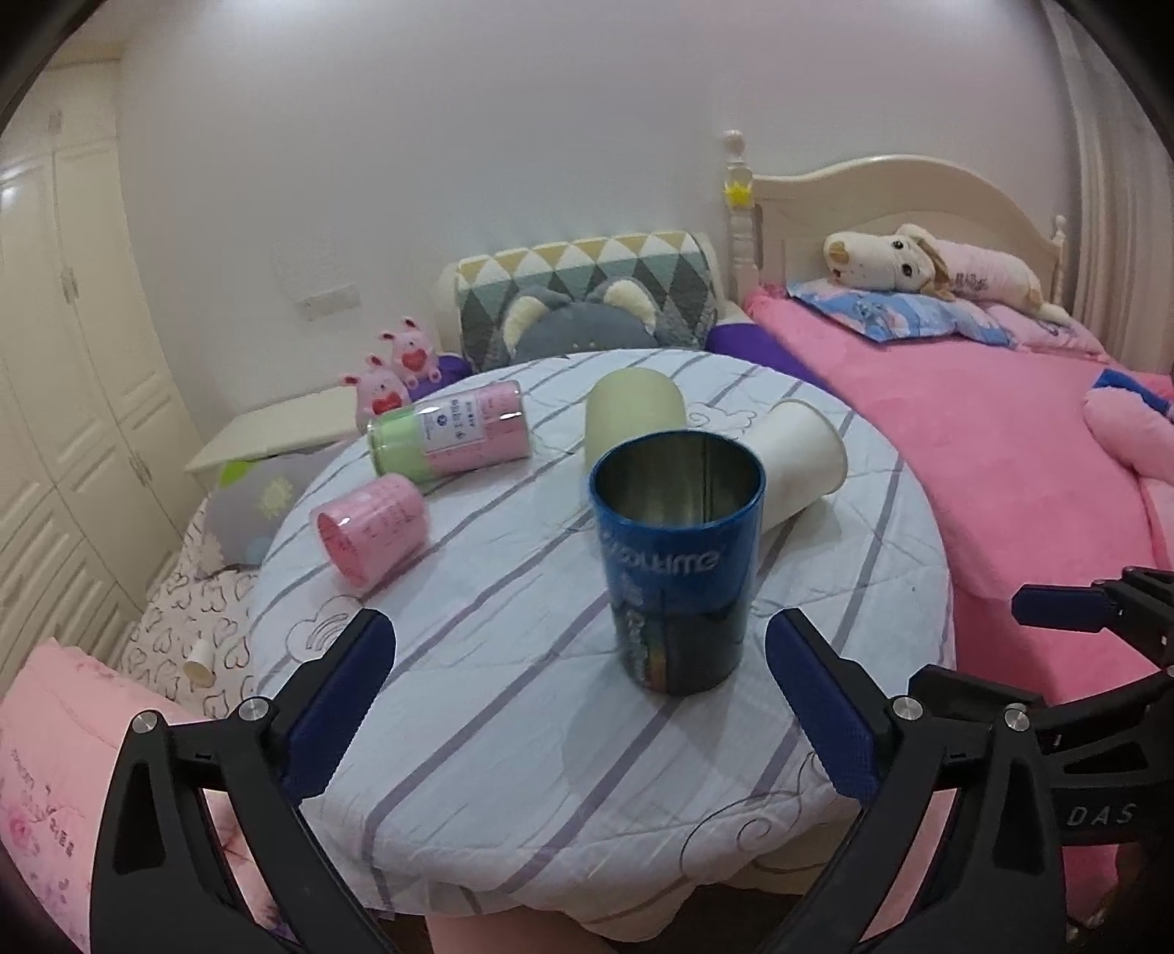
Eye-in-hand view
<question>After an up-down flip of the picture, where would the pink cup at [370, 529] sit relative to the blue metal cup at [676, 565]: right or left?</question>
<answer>Left.</answer>
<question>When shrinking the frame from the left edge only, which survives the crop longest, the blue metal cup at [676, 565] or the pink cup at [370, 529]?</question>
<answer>The blue metal cup.</answer>
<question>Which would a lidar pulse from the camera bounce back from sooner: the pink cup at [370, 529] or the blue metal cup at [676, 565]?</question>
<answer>The blue metal cup.</answer>
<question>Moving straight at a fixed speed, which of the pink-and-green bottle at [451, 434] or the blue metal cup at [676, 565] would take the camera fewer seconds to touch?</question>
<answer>The blue metal cup.</answer>
